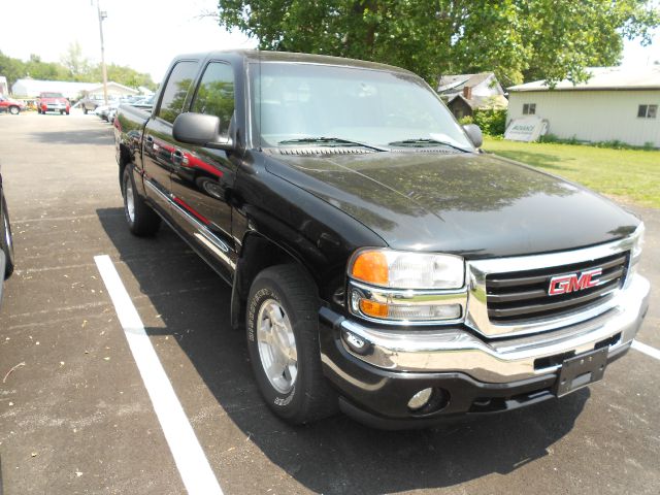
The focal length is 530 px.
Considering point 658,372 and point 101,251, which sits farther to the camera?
point 101,251

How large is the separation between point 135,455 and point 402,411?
1.35 metres

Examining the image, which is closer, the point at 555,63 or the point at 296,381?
the point at 296,381

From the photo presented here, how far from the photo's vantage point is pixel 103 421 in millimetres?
2818

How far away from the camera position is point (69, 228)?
6.65 meters

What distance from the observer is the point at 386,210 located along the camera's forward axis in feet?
7.59

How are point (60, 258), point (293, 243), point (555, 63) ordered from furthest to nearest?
point (555, 63)
point (60, 258)
point (293, 243)

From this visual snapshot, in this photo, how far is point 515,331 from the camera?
2246 millimetres

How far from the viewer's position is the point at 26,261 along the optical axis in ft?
17.5

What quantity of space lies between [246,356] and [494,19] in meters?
12.0

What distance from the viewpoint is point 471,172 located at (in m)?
2.98

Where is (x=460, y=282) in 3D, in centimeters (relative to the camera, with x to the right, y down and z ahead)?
(53, 14, 213)

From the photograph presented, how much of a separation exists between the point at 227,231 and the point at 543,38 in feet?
44.5

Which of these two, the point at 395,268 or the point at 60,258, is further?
the point at 60,258

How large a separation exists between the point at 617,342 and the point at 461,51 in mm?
12901

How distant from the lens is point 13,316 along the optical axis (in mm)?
4062

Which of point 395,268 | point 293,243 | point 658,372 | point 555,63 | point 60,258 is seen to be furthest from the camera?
point 555,63

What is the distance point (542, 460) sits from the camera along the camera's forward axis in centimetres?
264

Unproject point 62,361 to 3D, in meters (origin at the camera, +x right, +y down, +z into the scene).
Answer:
(-1.74, 0.74, 3.42)

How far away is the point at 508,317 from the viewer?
7.39 ft

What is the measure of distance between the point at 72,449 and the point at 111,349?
42.5 inches

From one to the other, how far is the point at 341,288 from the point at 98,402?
1720 mm

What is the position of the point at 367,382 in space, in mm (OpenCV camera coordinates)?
(153, 547, 2137)
